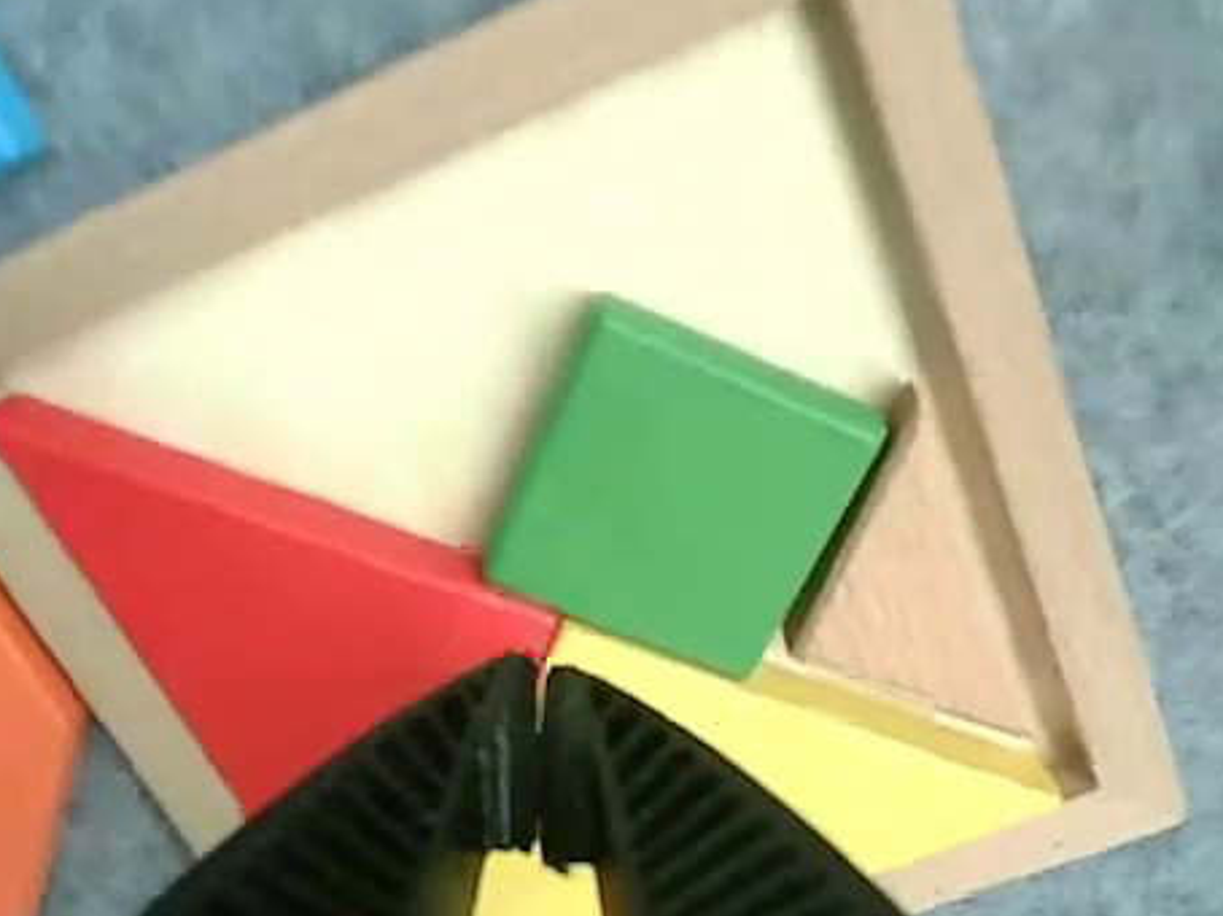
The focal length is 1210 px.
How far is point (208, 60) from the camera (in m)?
0.127
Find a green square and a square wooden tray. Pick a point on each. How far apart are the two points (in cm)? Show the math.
Green square: at (688, 480), depth ≈ 13.7 cm
Square wooden tray: at (995, 330), depth ≈ 13.0 cm
Offset in the image plane ≈ 3.6 cm
Depth offset = 13.7 − 13.0 = 0.7 cm
Distance = √(offset in the image plane² + depth offset²) = √(3.6² + 0.7²) = 3.7 cm
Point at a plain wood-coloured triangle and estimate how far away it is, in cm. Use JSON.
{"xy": [911, 596], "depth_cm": 14.9}
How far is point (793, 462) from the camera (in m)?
0.136
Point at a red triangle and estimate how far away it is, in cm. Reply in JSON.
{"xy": [278, 596], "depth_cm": 14.2}
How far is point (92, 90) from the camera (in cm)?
12.9
